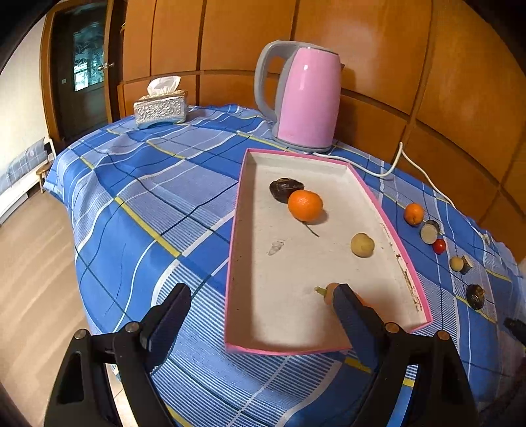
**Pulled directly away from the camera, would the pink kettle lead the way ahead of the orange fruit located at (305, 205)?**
Yes.

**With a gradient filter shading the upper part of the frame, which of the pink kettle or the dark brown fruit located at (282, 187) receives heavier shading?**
The pink kettle.

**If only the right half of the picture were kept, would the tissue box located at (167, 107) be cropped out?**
Yes.

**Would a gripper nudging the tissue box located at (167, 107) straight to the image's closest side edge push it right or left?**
Left.

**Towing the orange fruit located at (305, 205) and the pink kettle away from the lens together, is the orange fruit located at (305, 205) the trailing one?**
Yes.

